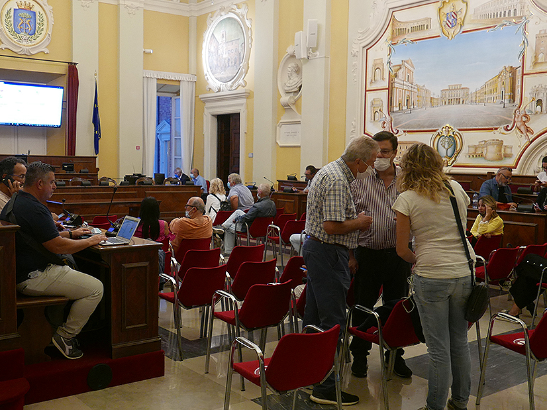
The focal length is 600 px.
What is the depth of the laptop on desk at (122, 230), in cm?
387.9
